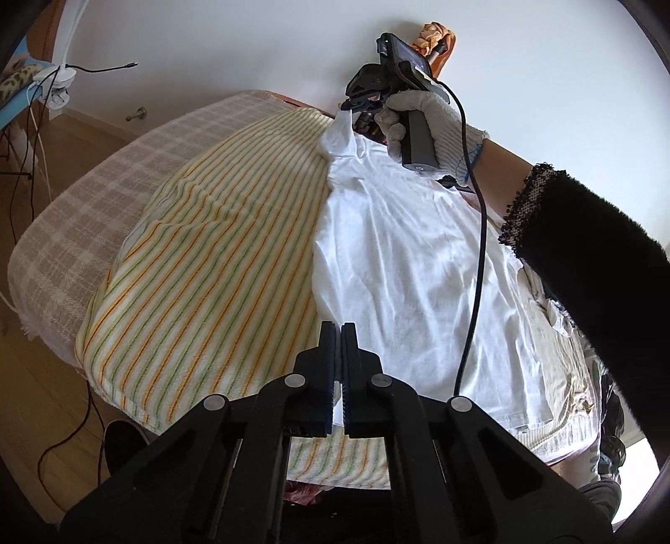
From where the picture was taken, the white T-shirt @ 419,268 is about 27.7 cm away.
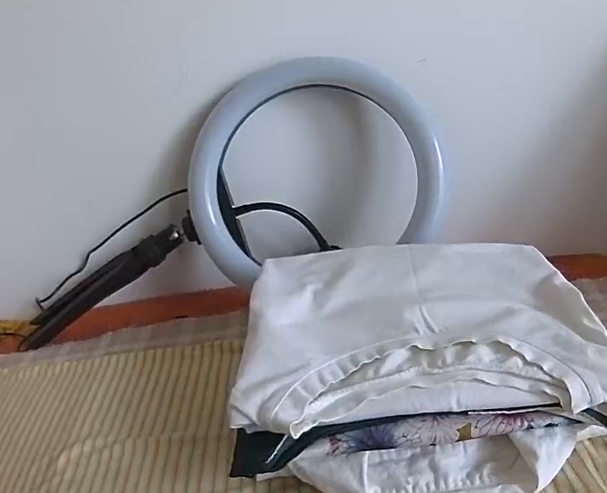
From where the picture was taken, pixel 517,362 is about 30.3 cm away.
